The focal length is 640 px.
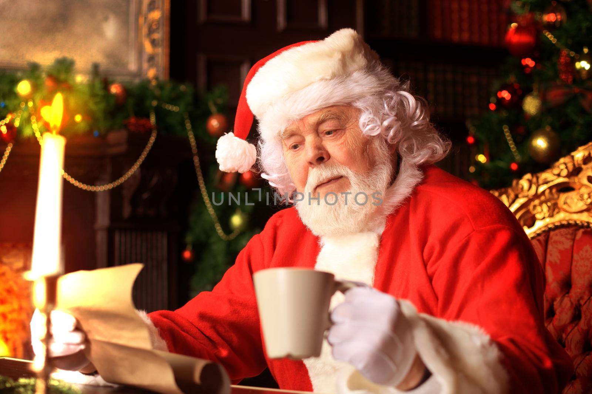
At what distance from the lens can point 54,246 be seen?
0.66m

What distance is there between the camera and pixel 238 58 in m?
3.74

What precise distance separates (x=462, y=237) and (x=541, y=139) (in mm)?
1870

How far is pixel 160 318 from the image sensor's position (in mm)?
1501

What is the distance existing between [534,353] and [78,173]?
2850mm

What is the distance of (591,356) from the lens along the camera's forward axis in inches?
62.7

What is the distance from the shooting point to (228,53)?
12.3 feet

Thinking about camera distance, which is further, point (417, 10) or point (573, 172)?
point (417, 10)

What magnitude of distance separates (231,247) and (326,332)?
2270mm

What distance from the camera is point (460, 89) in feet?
13.9

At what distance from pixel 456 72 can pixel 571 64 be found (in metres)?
1.24

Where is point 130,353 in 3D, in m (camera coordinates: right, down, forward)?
(-0.24, 0.23, 0.94)

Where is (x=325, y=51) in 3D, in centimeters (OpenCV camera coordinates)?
(8, -38, 167)

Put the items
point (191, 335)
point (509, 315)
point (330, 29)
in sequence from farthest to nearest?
point (330, 29)
point (191, 335)
point (509, 315)

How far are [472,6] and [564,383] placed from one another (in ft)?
11.9

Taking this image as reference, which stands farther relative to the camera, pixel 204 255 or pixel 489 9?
pixel 489 9

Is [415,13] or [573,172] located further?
[415,13]

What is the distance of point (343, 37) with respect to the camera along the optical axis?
1691 mm

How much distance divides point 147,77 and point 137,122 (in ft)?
1.26

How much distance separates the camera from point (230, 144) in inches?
73.9

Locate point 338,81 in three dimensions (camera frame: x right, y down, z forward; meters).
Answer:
(0.11, -0.29, 1.63)

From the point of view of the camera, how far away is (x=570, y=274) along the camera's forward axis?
1.68 metres

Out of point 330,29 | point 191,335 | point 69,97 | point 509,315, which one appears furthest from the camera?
point 330,29
